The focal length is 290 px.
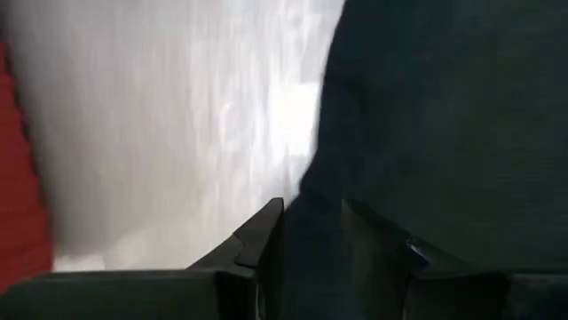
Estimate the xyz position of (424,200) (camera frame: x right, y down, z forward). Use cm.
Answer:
(10.2, 2.8, 21.2)

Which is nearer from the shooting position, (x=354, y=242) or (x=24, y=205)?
(x=354, y=242)

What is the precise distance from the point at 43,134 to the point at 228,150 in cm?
21.4

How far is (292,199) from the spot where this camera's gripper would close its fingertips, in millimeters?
131

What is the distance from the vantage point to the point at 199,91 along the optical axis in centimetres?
24.6

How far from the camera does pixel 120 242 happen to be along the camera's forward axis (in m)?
0.297

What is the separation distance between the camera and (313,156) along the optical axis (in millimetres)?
229

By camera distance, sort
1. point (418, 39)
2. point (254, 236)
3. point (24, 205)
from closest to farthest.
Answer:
point (254, 236), point (418, 39), point (24, 205)

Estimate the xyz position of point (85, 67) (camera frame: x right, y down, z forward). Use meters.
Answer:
(-0.193, -0.092, 0.274)

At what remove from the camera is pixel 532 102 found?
0.604 ft

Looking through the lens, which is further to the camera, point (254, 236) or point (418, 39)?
point (418, 39)

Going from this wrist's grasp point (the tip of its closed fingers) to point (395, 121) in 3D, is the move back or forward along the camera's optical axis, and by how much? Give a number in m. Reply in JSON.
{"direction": "forward", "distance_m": 0.099}

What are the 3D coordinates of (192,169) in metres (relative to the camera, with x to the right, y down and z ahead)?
(-0.086, 0.006, 0.260)

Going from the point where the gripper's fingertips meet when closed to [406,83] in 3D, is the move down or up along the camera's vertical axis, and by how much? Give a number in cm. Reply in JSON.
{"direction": "up", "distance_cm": 7.5}

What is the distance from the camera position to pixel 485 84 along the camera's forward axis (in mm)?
190

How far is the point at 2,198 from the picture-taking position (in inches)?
10.15

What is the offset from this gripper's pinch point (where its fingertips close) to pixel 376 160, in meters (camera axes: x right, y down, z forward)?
(0.058, -0.020, 0.107)

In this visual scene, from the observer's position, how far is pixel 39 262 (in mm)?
288

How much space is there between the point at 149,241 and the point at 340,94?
0.759ft

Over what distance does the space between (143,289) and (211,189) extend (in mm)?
229

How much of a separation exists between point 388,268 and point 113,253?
12.67 inches

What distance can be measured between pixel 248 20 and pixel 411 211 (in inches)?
7.59

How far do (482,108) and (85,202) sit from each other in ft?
1.213

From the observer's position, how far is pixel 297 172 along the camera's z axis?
235 mm

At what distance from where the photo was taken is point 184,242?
0.905 ft

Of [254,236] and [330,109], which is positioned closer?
[254,236]

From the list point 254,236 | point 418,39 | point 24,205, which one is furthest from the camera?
point 24,205
